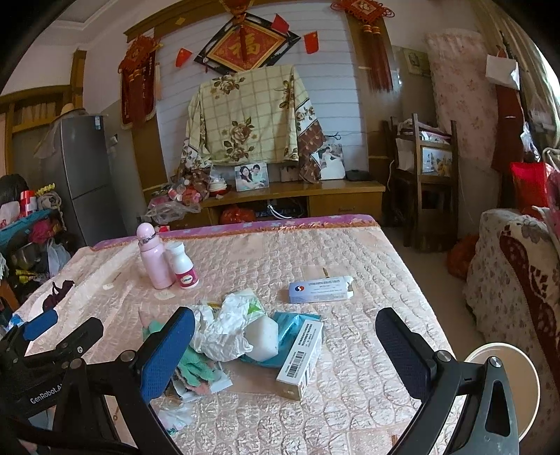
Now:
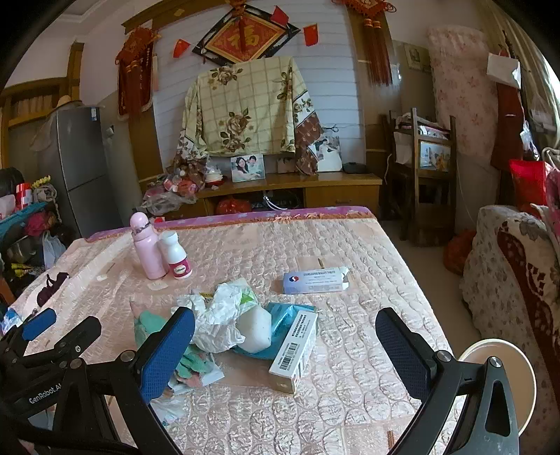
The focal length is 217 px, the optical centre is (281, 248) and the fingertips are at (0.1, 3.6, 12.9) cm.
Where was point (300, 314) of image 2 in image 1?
[306, 323]
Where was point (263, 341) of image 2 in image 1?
[270, 349]
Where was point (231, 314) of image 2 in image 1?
[239, 324]
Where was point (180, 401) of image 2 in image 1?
[189, 408]
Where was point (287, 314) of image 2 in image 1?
[293, 324]
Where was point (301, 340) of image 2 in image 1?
[307, 349]
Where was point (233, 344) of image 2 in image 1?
[242, 353]
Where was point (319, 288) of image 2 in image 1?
[324, 298]
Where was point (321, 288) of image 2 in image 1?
[326, 298]
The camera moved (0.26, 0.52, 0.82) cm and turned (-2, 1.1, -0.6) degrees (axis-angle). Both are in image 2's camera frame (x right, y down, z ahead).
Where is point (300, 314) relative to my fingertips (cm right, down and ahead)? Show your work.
Match in image 1: (306, 323)
Lens distortion: small
With the camera's turn undone = (306, 323) rotated by (2, -1.1, 0.6) degrees = (301, 315)
Disparity in x = 301 − 300 = 1 px, too small to triangulate
Depth by eye ≈ 29.6 cm
Right of the camera ≈ 2.6 cm
Down from the camera ≈ 9.3 cm
Offset = (right, down, depth) − fingertips = (2.6, 9.3, 29.6) − (0.1, 3.6, 12.9) = (2.5, 5.7, 16.7) cm
Is that point where the fingertips would close? no
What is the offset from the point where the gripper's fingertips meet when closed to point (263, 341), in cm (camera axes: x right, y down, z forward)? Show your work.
Match in image 1: (270, 349)
Lens distortion: small
With the camera's turn undone = (270, 349) rotated by (2, -1.1, 0.6) degrees = (265, 340)
Disparity in x = 265 − 263 = 2 px, too small to triangulate
Depth by eye ≈ 26.3 cm
Right of the camera ≈ -2.4 cm
Down from the camera ≈ 12.0 cm
Offset = (right, down, depth) − fingertips = (-2.4, 12.0, 26.3) − (0.1, 3.6, 12.9) = (-2.5, 8.4, 13.4) cm
Is that point where the fingertips would close? no
